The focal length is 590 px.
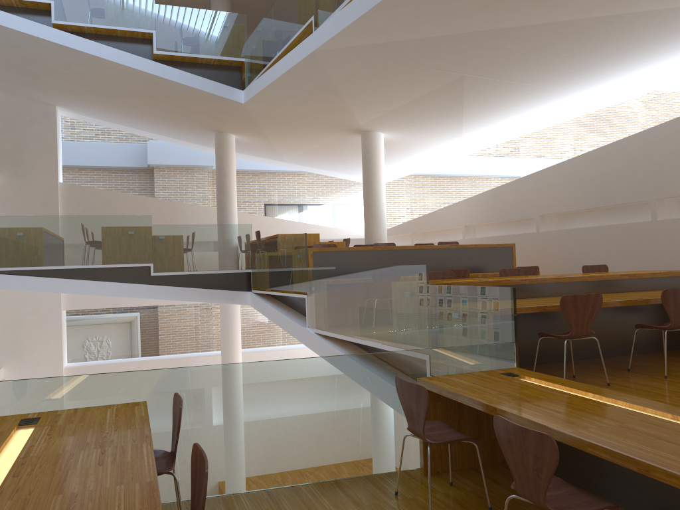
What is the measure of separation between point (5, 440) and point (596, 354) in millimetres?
4885

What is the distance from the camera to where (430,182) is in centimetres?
1285

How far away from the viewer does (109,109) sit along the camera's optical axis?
40.4 ft

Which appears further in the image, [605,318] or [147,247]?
[147,247]

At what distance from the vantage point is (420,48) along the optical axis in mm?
6863

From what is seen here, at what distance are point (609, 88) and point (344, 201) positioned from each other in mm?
8396

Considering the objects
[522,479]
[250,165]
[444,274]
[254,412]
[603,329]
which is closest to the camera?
[522,479]

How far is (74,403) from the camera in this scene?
3.27 m

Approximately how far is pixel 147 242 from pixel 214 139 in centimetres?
469

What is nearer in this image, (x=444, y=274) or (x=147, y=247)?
(x=444, y=274)

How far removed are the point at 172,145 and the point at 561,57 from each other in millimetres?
9758

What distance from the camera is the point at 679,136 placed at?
692 cm

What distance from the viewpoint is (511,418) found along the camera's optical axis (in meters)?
2.82

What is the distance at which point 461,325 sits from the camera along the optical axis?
4579mm

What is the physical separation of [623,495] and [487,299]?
1.56 meters

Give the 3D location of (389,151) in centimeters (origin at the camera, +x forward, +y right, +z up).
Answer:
(1248, 105, 220)

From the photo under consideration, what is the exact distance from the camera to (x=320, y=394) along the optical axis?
12.0ft

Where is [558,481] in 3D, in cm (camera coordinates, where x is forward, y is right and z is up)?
(251, 93, -97)

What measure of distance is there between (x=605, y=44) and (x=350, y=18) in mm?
2876

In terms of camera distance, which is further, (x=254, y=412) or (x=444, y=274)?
(x=444, y=274)

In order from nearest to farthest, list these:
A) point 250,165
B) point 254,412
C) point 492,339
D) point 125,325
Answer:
1. point 254,412
2. point 492,339
3. point 125,325
4. point 250,165

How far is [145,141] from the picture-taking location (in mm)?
13904

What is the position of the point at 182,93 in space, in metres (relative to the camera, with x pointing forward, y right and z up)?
(10.13, -2.71, 2.78)
